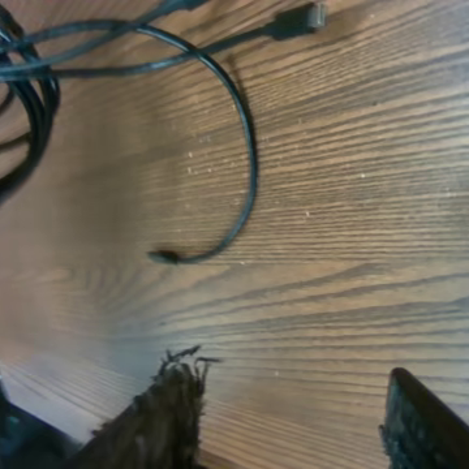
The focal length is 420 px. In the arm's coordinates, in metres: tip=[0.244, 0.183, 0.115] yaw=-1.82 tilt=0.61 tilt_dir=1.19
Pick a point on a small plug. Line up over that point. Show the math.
Small plug: pixel (297, 21)
Going straight down, the gripper lands at: (457, 230)
Offset right in the image ≈ -0.088 m
Offset up in the image ≈ 0.090 m
Image right, in the arm's axes = (cos(yaw), sin(yaw)) = (cos(-1.82), sin(-1.82)) = (-0.247, -0.969)
Image up, in the arm's axes = (-sin(yaw), cos(yaw)) = (0.969, -0.247)
Move = offset right × image right + offset up × image up = -0.088 × (-0.247, -0.969) + 0.090 × (0.969, -0.247) = (0.109, 0.063) m
Target = tip + move = (0.244, 0.183) + (0.109, 0.063) = (0.353, 0.246) m
Length of the move = √(0.109² + 0.063²) = 0.126 m
Lined up before the move (within 0.02 m)? 0.126 ≥ 0.02, so no
